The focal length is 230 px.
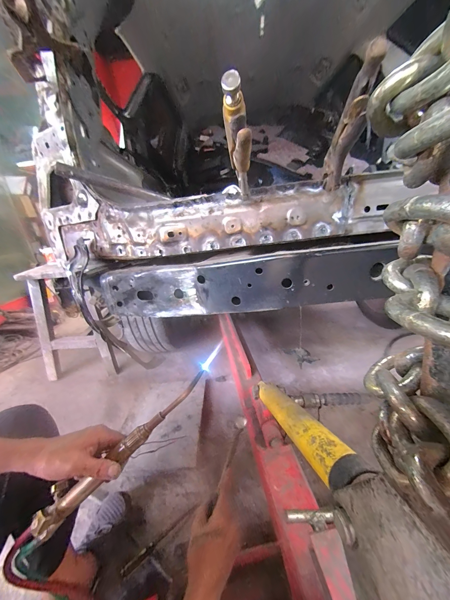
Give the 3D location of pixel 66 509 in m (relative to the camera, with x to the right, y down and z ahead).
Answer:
(-0.243, 0.322, 0.349)

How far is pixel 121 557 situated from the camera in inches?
23.40

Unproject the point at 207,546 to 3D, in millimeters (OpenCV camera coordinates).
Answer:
(-29, 402, 371)

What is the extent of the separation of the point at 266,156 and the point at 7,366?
6.943ft

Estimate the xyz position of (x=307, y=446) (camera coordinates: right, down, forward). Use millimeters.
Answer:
(119, 211, 327)

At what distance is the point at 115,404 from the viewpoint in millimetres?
1085

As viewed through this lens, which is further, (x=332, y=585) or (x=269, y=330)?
(x=269, y=330)

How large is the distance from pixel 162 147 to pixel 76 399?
2.196 m

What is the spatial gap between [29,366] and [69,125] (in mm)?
1450

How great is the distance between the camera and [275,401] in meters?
0.505

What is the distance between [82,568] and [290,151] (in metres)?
2.044

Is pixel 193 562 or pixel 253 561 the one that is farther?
pixel 253 561

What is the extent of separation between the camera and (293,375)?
1109 millimetres

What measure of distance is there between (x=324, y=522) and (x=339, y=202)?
0.551 m

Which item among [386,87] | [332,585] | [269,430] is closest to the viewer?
[386,87]

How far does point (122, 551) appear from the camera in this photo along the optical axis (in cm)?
60.4

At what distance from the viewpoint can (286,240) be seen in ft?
1.475

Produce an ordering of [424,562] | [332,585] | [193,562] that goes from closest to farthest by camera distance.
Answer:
[424,562] < [332,585] < [193,562]

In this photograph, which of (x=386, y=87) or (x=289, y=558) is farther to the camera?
(x=289, y=558)

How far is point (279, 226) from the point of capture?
44.2 centimetres

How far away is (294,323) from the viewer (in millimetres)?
1391

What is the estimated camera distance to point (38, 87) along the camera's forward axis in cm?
66.9

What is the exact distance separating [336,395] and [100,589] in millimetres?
734
